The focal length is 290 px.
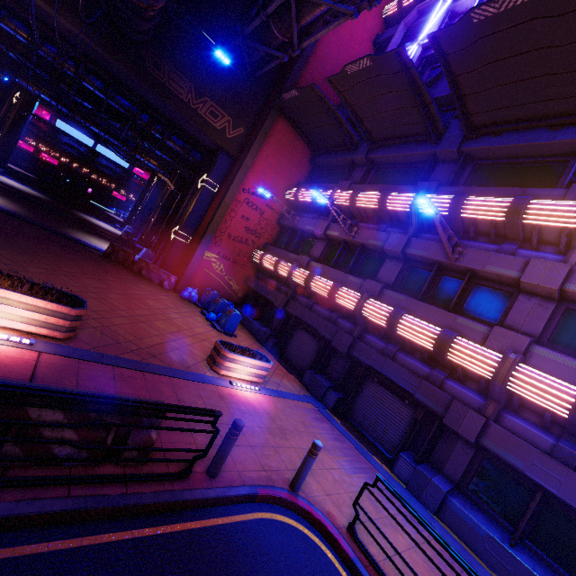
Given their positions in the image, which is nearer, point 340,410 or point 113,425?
point 113,425

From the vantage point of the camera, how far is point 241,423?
16.8 feet

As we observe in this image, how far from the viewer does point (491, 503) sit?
7.68 metres

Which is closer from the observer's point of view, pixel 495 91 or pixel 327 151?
pixel 495 91

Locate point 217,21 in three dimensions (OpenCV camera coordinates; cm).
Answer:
(-400, -1510, 1630)

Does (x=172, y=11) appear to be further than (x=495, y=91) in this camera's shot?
Yes

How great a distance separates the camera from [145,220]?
32.6 m

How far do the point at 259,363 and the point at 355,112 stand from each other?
41.6ft

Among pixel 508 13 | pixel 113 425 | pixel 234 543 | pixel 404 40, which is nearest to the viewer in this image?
pixel 113 425

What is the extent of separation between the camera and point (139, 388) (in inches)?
256

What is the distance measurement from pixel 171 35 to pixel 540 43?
1641 centimetres

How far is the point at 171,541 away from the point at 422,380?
8.09m

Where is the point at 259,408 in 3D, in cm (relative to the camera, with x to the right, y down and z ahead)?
(-85, 358, 859)

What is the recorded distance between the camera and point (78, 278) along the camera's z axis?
36.5 ft

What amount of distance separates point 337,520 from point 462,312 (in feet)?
24.4

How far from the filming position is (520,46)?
26.6 ft

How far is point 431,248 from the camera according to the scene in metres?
10.9

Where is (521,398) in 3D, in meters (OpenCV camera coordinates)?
(6.06, 2.86, 7.47)

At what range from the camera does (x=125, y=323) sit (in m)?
9.40

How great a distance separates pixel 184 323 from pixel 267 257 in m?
7.06

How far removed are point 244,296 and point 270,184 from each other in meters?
7.61

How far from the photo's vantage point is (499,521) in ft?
24.1

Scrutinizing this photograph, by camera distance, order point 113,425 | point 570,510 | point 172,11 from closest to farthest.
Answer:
point 113,425
point 570,510
point 172,11
